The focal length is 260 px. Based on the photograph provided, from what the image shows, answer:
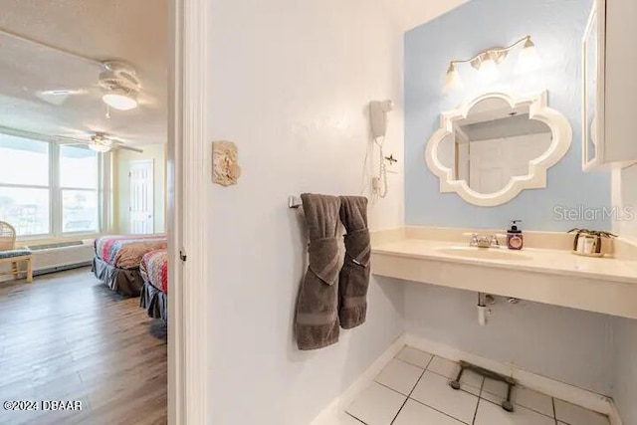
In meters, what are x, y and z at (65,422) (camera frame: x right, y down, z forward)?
(-1.26, 1.05, 1.29)

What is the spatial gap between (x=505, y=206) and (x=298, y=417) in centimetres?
169

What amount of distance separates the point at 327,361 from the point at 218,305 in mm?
746

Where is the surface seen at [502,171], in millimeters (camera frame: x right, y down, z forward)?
(1204, -267, 1698)

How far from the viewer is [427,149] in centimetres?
194

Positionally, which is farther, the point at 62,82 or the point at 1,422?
the point at 62,82

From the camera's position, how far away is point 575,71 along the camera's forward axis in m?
1.46

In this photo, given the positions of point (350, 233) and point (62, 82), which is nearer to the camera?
point (350, 233)

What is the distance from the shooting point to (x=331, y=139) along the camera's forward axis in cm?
134

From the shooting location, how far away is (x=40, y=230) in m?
4.43

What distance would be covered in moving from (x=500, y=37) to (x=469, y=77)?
27cm

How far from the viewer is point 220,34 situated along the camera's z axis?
851 mm

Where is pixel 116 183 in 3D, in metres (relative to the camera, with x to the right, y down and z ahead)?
(-4.27, -0.61, 5.49)

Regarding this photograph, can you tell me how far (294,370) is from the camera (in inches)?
44.9

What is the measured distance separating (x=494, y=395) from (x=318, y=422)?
3.34ft

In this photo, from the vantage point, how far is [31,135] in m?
4.23

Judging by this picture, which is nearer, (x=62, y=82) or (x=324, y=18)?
(x=324, y=18)

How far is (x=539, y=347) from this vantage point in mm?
1546

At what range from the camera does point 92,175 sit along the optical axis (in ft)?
17.0

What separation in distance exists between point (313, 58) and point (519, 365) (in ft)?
6.98

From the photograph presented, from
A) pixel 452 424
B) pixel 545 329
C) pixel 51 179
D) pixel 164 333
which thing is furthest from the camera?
pixel 51 179

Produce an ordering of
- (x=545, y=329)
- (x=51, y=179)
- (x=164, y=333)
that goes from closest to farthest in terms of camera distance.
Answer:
(x=545, y=329) → (x=164, y=333) → (x=51, y=179)

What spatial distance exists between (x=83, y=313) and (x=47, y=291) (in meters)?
1.28
